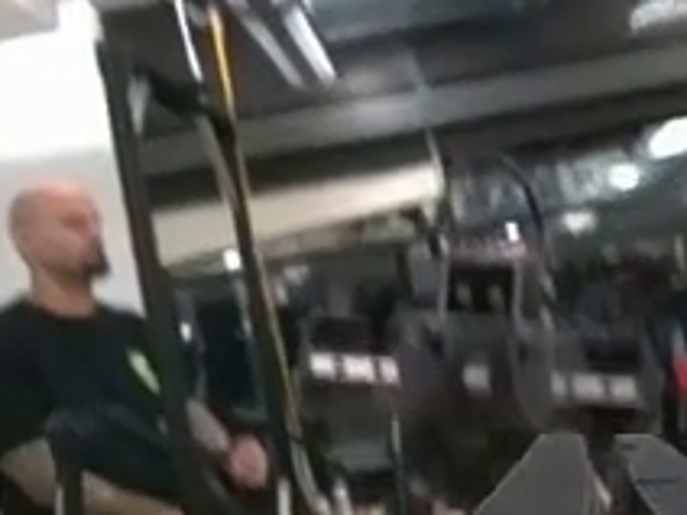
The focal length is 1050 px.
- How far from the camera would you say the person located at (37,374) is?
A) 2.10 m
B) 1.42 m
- A)
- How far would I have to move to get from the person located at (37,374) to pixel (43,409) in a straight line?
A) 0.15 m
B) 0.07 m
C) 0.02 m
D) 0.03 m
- B)
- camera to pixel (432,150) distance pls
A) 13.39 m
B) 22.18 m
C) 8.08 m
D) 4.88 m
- D)
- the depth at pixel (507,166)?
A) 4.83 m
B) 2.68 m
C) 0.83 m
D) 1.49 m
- A)
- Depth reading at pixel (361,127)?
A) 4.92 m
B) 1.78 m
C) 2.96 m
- A)
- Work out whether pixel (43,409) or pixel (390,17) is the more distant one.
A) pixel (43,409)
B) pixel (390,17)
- B)
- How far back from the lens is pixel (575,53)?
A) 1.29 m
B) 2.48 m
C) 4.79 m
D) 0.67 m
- C)
